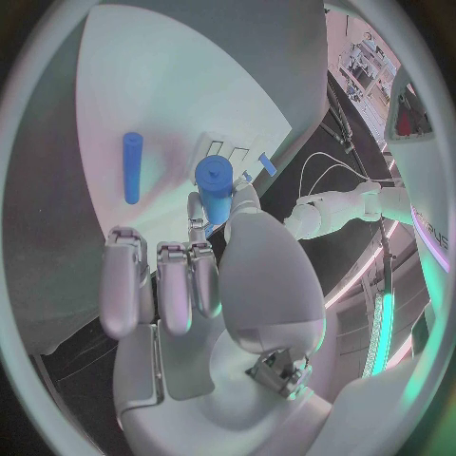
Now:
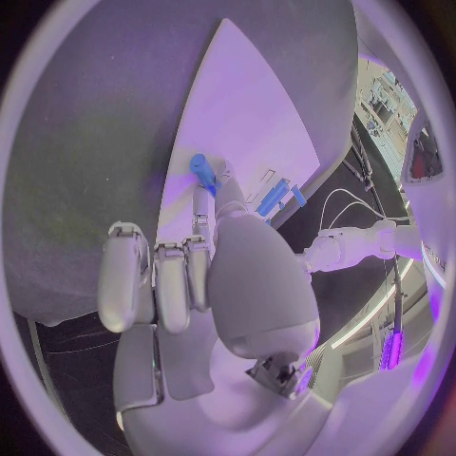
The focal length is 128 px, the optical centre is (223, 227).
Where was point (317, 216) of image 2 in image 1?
[295, 182]
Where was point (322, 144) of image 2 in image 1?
[290, 106]
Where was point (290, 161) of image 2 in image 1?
[248, 129]
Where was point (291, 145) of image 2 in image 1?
[244, 109]
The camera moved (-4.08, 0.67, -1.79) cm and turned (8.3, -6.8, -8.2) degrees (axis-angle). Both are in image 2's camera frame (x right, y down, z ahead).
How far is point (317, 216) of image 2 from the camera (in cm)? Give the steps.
In image 1: (295, 182)
Lens distortion: too large to triangulate
Depth by eye ≈ 63.5 cm
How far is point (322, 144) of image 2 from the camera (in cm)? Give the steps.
In image 1: (290, 106)
Lens distortion: too large to triangulate
Depth by eye ≈ 20.3 cm
